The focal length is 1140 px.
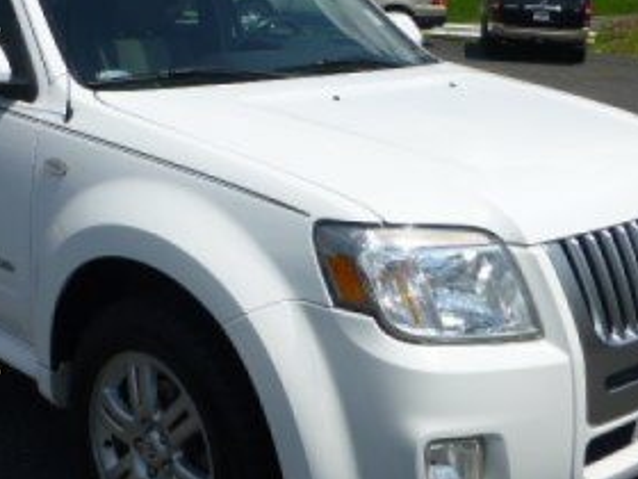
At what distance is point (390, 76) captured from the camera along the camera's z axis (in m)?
3.85

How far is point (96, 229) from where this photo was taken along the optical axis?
3.04m

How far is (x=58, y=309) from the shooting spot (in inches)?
129

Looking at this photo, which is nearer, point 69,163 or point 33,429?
point 69,163

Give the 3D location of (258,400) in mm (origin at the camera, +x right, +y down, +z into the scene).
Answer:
(-144, 376, 2747)

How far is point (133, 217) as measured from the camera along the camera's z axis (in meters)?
2.95

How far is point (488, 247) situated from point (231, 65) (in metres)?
1.36

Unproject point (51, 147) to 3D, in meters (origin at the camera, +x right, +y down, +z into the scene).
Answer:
(-0.78, -0.27, 3.27)

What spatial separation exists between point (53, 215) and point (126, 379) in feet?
1.70

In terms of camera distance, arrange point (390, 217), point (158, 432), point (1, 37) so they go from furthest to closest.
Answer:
point (1, 37) > point (158, 432) > point (390, 217)

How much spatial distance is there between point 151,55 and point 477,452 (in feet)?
5.43

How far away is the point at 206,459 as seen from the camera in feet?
9.63

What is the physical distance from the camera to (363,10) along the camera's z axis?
4476mm

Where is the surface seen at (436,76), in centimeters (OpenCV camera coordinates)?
(40, -56, 393)

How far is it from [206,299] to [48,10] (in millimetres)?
1290

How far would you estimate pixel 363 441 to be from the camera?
8.53ft

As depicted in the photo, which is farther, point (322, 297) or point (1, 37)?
point (1, 37)

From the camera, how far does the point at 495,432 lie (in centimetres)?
261

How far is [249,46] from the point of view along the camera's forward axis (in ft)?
12.6

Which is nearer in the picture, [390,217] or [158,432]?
[390,217]

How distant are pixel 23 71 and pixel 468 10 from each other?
146 feet

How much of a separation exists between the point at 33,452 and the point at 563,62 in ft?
61.7

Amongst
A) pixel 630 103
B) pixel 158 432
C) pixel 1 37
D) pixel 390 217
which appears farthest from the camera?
pixel 630 103
